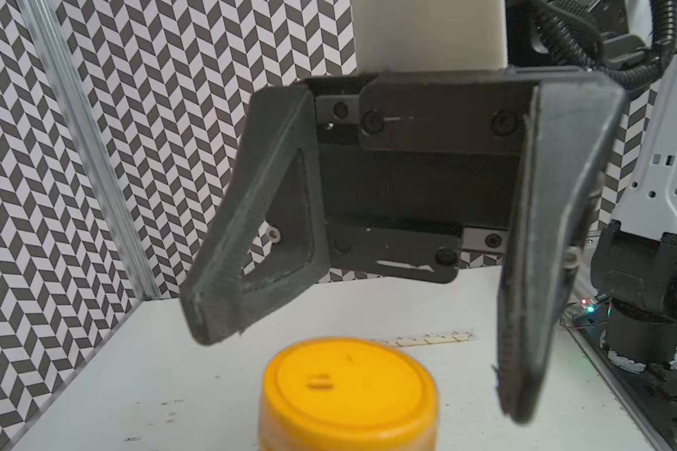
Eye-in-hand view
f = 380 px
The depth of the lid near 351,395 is 6.6 centimetres.
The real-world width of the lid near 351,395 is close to 3.0 centimetres.
